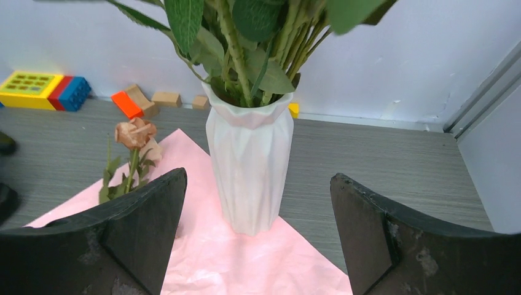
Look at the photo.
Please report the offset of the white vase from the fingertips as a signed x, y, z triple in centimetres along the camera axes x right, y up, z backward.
-0.7, 2.9, -5.4

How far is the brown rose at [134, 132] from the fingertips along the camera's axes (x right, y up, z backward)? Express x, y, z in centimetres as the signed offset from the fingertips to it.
-16.4, 3.8, -19.9

